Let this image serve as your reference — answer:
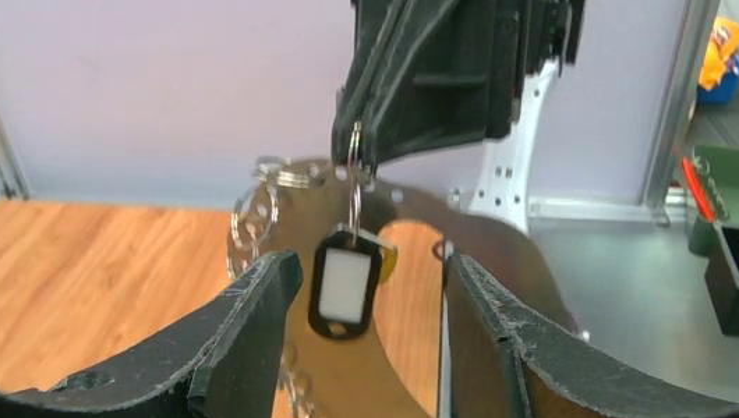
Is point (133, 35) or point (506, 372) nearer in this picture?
point (506, 372)

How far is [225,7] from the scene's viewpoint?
2.642ft

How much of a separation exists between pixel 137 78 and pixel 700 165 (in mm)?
824

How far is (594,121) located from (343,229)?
2.390 feet

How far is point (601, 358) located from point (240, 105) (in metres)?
0.847

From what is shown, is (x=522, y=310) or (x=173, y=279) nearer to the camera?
(x=522, y=310)

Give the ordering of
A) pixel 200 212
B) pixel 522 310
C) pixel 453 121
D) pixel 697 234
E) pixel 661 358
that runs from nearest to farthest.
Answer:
pixel 522 310 < pixel 453 121 < pixel 661 358 < pixel 697 234 < pixel 200 212

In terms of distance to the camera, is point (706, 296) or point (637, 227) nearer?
point (706, 296)

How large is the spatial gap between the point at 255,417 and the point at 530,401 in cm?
5.2

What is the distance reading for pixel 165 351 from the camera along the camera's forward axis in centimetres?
8.6

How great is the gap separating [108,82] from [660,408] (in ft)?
3.120

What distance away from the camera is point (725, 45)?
2.897 m

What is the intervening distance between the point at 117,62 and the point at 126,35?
1.78 inches

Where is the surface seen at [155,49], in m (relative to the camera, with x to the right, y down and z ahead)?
(-0.305, -0.227, 0.851)

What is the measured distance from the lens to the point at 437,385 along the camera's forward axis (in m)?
0.630

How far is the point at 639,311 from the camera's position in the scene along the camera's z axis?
2.311ft

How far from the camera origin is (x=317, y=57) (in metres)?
0.829

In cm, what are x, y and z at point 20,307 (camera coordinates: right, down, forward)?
(-43.3, 12.2, 74.6)

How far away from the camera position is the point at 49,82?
0.901 meters

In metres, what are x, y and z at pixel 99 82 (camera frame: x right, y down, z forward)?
(-0.402, -0.188, 0.891)

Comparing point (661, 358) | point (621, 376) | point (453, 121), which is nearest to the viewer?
point (621, 376)

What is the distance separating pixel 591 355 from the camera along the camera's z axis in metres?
0.087

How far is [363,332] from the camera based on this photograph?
188 millimetres
